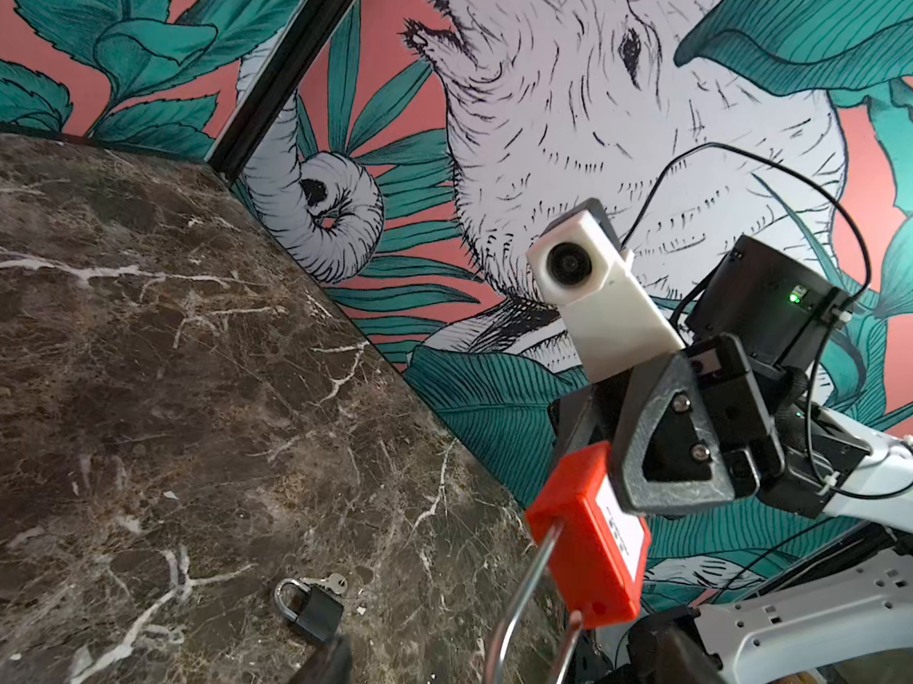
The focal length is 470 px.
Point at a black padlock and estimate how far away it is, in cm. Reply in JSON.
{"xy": [316, 619], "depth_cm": 32.4}
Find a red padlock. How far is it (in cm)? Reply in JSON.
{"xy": [599, 558], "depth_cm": 13.2}
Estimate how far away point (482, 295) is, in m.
0.69
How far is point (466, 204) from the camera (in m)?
0.66
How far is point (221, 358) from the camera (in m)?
0.42
